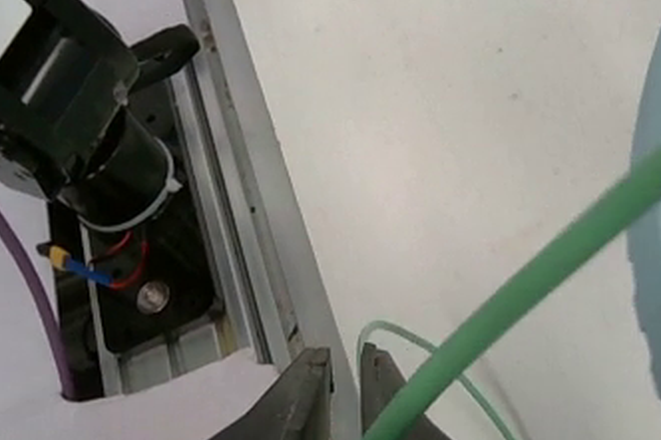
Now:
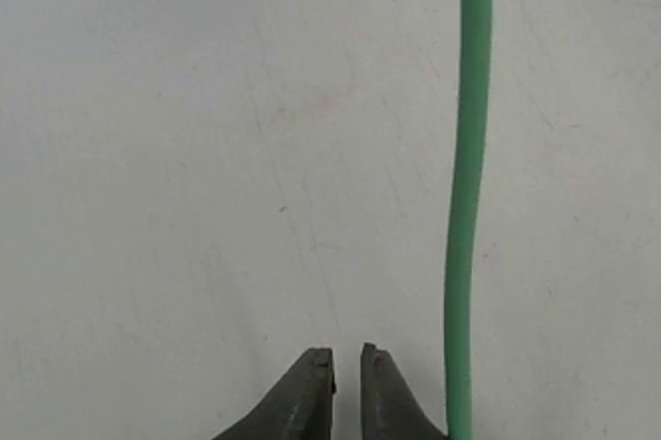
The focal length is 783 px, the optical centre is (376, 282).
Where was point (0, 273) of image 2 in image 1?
[367, 335]
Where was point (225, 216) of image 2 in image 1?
[480, 298]
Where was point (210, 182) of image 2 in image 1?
[468, 281]
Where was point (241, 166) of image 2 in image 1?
[484, 271]
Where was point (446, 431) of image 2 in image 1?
on the gripper
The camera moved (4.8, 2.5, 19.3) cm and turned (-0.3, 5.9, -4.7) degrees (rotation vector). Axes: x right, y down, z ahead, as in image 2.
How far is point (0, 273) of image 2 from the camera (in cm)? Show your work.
Match in image 1: (367, 335)
Lens distortion: small
With the camera's turn undone = (367, 335) rotated by (0.3, -5.9, 4.7) degrees = (282, 327)
Shift in x = 282 - 0 = 282 px
Pixels from centre = 282 - 376 = -94 px
Depth = (focal length * move right - pixels from centre * move ahead) / shift = (783 * 4.8 - (-94) * 19.3) / 282 = (3758.4 - (-1814.2)) / 282 = 5572.6 / 282 = 19.8 cm
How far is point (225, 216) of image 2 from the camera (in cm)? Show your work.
Match in image 1: (480, 298)
Lens distortion: small
With the camera's turn undone = (480, 298) rotated by (0.3, -5.9, 4.7) degrees = (397, 299)
Shift in x = 397 - 225 = 172 px
Pixels from centre = 397 - 376 = 21 px
Depth = (focal length * move right - pixels from centre * move ahead) / shift = (783 * 4.8 - 21 * 19.3) / 172 = (3758.4 - 405.3) / 172 = 3353.1 / 172 = 19.5 cm
